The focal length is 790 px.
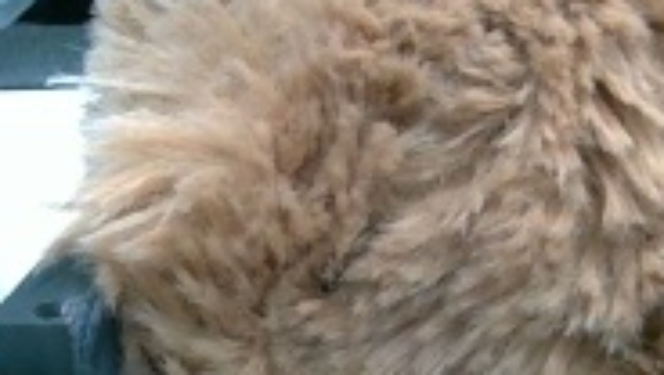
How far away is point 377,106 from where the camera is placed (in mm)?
69

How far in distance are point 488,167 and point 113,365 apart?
41 millimetres

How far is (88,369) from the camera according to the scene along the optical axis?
0.237ft

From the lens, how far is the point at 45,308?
0.072m

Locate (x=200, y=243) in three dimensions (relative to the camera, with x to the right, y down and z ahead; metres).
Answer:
(-0.012, 0.005, 0.074)

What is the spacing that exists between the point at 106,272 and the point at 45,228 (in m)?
0.393

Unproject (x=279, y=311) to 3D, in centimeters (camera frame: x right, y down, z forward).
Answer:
(-0.5, 1.2, 7.5)

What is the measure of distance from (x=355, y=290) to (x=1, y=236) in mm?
417

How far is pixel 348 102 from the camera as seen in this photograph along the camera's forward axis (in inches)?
2.73

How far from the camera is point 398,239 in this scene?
0.071m

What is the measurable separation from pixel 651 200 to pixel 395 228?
0.074 ft

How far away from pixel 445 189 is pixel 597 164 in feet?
0.044

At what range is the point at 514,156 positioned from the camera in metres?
0.068

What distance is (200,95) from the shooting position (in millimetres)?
74

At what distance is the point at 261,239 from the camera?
7.4 centimetres

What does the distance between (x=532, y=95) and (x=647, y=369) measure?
2.8cm

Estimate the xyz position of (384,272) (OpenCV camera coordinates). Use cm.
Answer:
(0.5, 0.8, 7.2)

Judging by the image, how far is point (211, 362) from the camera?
0.077 metres
